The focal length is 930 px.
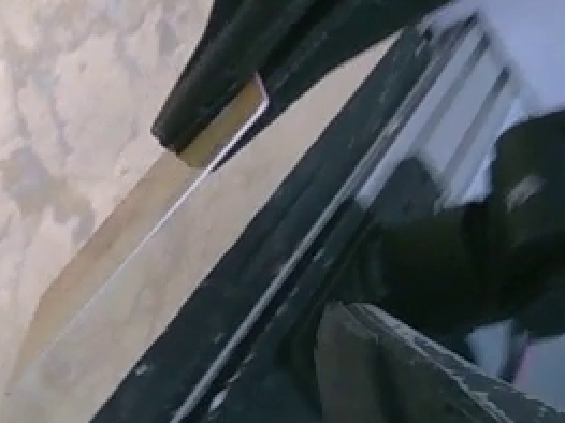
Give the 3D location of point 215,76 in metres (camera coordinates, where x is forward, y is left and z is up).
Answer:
(0.202, 0.015, 0.030)

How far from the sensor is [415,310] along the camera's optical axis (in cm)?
48.5

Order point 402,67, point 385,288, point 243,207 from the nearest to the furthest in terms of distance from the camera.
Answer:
point 243,207, point 385,288, point 402,67

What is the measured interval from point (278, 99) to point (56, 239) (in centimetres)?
18.2

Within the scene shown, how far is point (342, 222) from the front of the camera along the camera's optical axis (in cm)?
51.5

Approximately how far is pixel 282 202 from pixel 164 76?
3.65 inches

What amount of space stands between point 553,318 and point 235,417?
14.7cm

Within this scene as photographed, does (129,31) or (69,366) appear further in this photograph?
(129,31)

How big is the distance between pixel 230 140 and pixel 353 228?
0.316 meters

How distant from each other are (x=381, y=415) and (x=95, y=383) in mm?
250

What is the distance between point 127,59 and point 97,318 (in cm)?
12.7

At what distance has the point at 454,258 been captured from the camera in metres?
0.466

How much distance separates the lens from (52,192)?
0.362 meters

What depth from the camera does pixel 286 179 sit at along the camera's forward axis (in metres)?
0.491

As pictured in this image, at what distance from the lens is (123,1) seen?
43.1cm

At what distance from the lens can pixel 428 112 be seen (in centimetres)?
62.9

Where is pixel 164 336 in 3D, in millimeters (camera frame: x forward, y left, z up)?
(388, 50, -52)

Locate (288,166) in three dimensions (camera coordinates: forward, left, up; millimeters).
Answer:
(497, -1, 24)

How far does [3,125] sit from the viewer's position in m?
0.352

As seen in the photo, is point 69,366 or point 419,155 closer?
point 69,366

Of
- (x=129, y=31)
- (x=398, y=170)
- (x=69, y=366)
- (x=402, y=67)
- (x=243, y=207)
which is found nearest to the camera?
(x=69, y=366)

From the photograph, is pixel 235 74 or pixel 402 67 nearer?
pixel 235 74

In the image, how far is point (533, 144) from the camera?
435 millimetres
